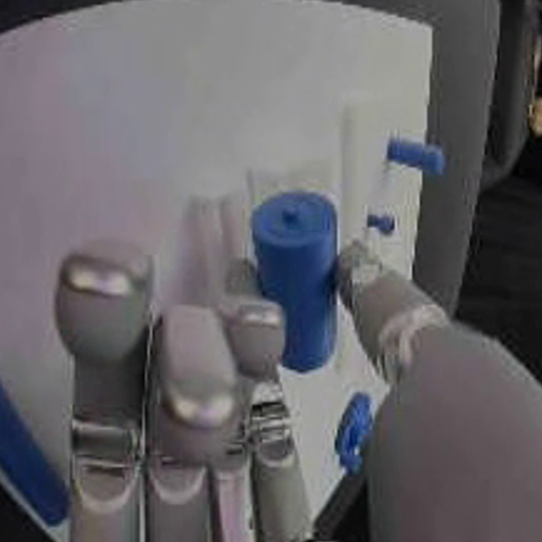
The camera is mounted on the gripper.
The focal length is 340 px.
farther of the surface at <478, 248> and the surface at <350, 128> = the surface at <478, 248>
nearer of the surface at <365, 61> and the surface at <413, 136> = the surface at <365, 61>
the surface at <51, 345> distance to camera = 108 millimetres
